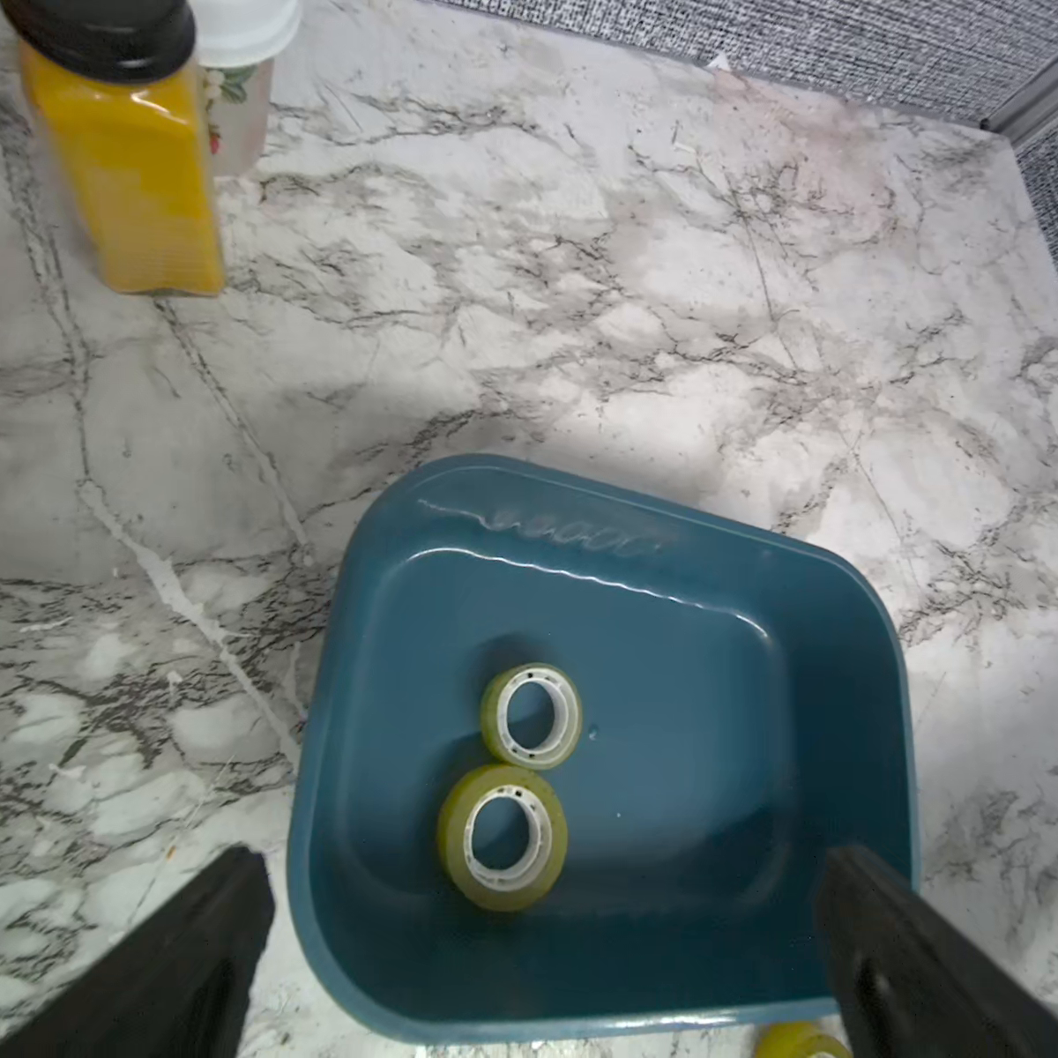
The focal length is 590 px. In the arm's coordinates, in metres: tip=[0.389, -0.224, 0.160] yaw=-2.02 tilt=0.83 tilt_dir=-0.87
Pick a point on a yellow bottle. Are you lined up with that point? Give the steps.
Yellow bottle: at (112, 78)
Going straight down, the gripper lands at: (377, 784)
Offset right in the picture ≈ -0.093 m
Offset up in the picture ≈ 0.170 m
Picture right, in the arm's axes = (cos(yaw), sin(yaw)) = (cos(-2.02), sin(-2.02)) = (-0.434, -0.901)
Picture up, in the arm's axes = (-sin(yaw), cos(yaw)) = (0.901, -0.434)
Move = offset right · picture right + offset up · picture up = -0.093 · (-0.434, -0.901) + 0.170 · (0.901, -0.434) = (0.194, 0.010) m
Target = tip + move = (0.389, -0.224) + (0.194, 0.010) = (0.583, -0.214) m
Distance to move = √(0.194² + 0.010²) = 0.194 m
Lined up (within 0.02 m)? 0.194 ≥ 0.02, so no
